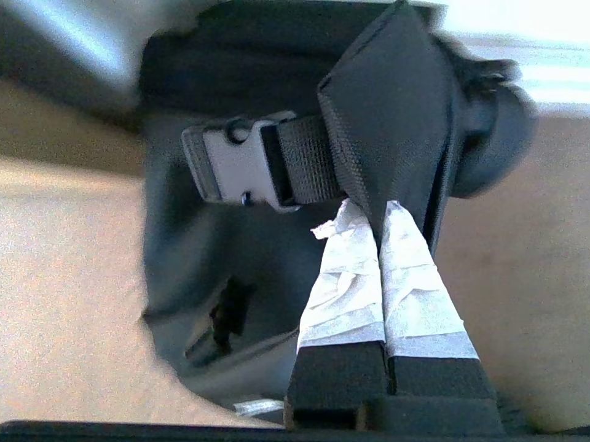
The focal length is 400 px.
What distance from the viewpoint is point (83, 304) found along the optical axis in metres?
0.624

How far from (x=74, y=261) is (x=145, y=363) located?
18.5 centimetres

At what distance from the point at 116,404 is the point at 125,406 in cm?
1.3

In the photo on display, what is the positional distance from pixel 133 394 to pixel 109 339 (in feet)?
0.302

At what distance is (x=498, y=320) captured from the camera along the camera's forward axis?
2.308ft

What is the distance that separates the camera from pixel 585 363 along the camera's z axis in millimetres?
719

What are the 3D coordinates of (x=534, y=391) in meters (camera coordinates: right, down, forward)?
(0.448, 0.320, 0.709)

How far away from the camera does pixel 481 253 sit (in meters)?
0.701

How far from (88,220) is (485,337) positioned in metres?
0.688

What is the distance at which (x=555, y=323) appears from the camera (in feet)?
2.343

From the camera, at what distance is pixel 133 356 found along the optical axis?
631 millimetres

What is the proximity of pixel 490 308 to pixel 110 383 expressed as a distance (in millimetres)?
642

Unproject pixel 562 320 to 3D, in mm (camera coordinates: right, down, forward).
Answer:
(506, 190, 715)

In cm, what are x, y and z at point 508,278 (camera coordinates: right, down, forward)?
(39.3, 10.6, 70.6)

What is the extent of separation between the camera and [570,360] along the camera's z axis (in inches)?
28.22

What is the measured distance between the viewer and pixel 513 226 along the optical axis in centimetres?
70.8

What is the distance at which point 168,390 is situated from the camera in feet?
2.084

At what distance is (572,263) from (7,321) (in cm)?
94.6
